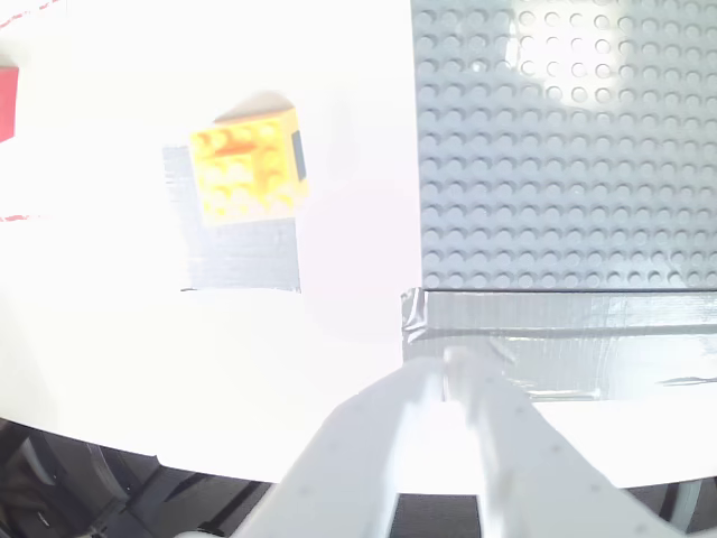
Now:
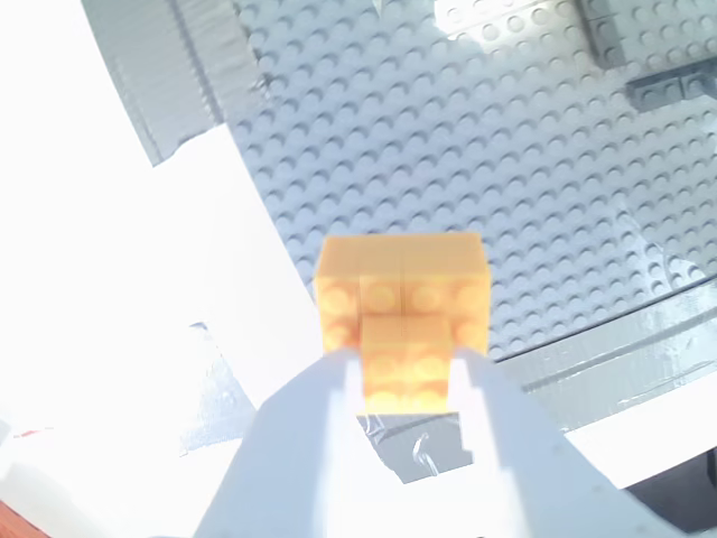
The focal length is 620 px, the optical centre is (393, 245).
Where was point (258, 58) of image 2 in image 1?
out of view
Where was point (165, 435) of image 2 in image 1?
[176, 265]
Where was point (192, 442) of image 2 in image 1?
[204, 281]
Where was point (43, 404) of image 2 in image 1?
[50, 192]
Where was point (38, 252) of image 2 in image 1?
[136, 19]
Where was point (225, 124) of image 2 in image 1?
out of view
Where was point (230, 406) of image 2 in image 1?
[269, 250]
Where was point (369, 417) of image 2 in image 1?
[414, 311]
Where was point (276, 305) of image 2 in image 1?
[376, 150]
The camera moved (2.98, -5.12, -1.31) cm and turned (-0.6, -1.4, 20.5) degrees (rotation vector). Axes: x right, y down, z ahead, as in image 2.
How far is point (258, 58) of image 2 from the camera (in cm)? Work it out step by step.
Same point in image 1: out of view, so can't triangulate
Depth ≈ 17.5 cm
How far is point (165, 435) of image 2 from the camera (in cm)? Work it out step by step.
Same point in image 1: (176, 265)
Lens distortion: too large to triangulate
Depth ≈ 24.3 cm
